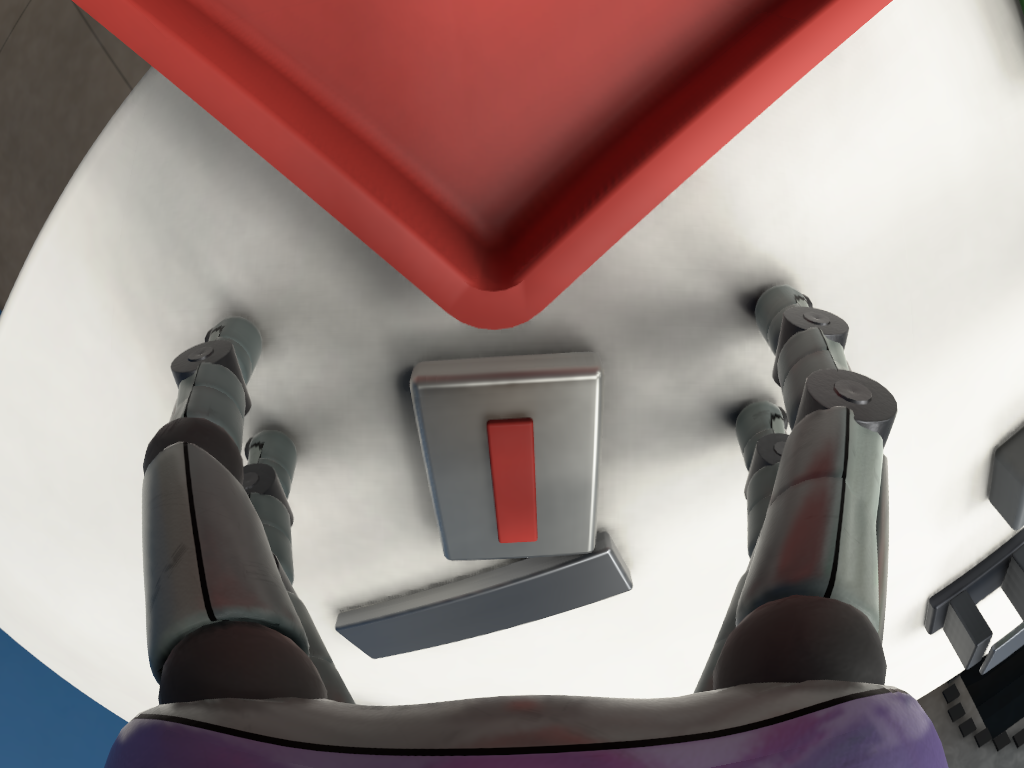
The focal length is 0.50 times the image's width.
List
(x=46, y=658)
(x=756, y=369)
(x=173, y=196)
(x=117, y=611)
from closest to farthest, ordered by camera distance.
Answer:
(x=173, y=196)
(x=756, y=369)
(x=117, y=611)
(x=46, y=658)

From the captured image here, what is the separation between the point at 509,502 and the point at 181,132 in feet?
0.444

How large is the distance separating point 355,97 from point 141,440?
0.138 m

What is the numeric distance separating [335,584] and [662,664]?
0.164 meters

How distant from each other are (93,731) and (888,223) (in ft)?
4.459

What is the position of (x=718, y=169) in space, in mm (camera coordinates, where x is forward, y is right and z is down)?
(111, 50, -52)

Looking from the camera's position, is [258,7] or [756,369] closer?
[258,7]

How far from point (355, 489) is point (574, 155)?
4.71 inches

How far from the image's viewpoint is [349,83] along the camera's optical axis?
9.6 centimetres

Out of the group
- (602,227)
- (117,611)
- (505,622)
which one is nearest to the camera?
(602,227)

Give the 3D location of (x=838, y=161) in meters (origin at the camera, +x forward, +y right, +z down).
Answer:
(0.108, 0.087, -0.059)

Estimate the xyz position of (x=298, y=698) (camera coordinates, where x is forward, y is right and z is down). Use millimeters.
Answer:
(38, -19, 29)

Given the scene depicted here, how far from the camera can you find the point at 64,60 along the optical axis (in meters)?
0.596

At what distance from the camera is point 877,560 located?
0.048 metres

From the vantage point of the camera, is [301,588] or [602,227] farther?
[301,588]

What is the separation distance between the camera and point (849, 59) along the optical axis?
0.305 ft

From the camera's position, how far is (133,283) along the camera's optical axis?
4.73 inches

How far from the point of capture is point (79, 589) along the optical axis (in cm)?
20.3

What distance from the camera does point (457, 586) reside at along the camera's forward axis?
178 millimetres

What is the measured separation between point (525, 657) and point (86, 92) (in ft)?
3.874

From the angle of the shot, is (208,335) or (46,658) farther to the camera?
(46,658)

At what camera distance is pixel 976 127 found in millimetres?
97

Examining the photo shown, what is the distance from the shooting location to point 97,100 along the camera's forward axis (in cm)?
65.5
